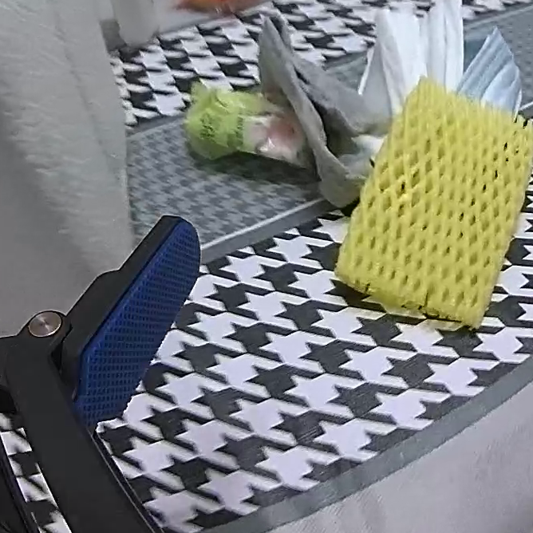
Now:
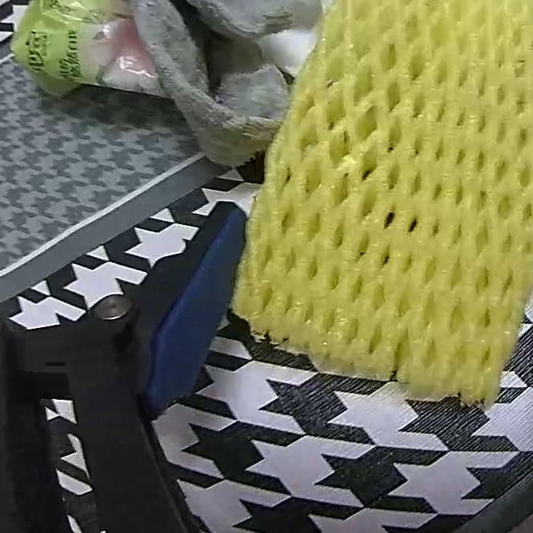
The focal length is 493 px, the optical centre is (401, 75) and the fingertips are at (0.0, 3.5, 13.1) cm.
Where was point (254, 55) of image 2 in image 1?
[353, 145]
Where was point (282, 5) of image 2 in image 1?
[373, 118]
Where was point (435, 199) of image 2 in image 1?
[449, 218]
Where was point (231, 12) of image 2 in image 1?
[348, 119]
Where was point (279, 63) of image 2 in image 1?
[367, 151]
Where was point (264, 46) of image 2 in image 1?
[357, 141]
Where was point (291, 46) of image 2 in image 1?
[372, 143]
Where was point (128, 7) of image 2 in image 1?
[285, 109]
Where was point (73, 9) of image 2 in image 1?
[228, 105]
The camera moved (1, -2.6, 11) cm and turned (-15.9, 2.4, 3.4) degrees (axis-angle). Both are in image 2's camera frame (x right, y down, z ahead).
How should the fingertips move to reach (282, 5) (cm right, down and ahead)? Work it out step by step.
In image 1: (373, 118)
Lens distortion: small
Corrected for the turn = (373, 118) rotated by (15.9, -2.4, -3.4) degrees = (350, -18)
Disparity in x = 350 - 282 = 68 px
Pixels from centre = 350 - 401 = -51 px
Depth = (focal length * move right - pixels from centre * move ahead) / disparity = (493 * 1 - (-51) * 11) / 68 = (493 - (-561)) / 68 = 1054 / 68 = 15.5 cm
Right of the camera = (x - centre x) * depth / focal length = (282 - 401) * 15.5 / 493 = -3.7 cm
Down from the camera = (y - centre y) * depth / focal length = (5 - 75) * 15.5 / 493 = -2.2 cm
Offset = (right, down, depth) - fingertips = (-3.7, -2.2, 15.5) - (0.0, 3.5, 13.1) = (-3.7, -5.7, 2.4) cm
Between the fingers? no
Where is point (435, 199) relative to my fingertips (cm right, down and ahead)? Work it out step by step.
In image 1: (449, 218)
Lens distortion: small
Corrected for the turn = (449, 218) rotated by (15.9, -2.4, -3.4) degrees = (431, 75)
Disparity in y = 75 - 199 = -124 px
Pixels from centre = 75 - 75 = 0 px
Depth = (focal length * move down - pixels from centre * move ahead) / disparity = (493 * (-2.6) - 0 * 11) / (-124) = (-1281.8 - 0) / (-124) = -1281.8 / (-124) = 10.3 cm
Right of the camera = (x - centre x) * depth / focal length = (435 - 401) * 10.3 / 493 = 0.7 cm
Down from the camera = (y - centre y) * depth / focal length = (199 - 75) * 10.3 / 493 = 2.6 cm
Offset = (right, down, depth) - fingertips = (0.7, 2.6, 10.3) - (0.0, 3.5, 13.1) = (0.7, -0.9, -2.8) cm
Between the fingers? maybe
